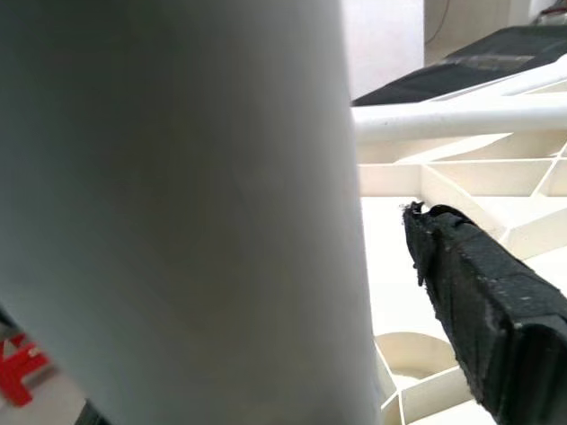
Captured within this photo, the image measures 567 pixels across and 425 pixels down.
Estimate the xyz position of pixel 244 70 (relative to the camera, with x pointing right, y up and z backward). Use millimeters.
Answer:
(-5, 17, -44)

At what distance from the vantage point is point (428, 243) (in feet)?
0.275

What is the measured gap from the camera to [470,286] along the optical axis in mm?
68

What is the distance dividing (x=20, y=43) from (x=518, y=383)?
0.088 meters

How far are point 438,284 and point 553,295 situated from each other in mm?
22

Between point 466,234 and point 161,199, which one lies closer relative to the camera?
point 161,199

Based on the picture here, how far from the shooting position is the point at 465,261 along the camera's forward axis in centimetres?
7.0

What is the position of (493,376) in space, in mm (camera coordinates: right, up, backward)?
(37, -29, -63)

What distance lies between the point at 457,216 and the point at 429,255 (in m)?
0.015

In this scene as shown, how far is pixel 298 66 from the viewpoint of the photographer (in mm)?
48

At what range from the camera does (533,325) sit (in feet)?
0.186

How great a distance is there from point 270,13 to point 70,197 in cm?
3.5

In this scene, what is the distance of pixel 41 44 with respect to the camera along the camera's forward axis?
1.61 inches

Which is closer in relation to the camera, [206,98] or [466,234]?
[206,98]

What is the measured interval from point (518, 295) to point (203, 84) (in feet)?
0.197

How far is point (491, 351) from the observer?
0.062 metres

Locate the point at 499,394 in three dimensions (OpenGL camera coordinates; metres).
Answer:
(0.038, -0.032, -0.064)

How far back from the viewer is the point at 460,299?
0.071 m

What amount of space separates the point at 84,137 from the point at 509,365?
72mm

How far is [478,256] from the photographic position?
71 millimetres
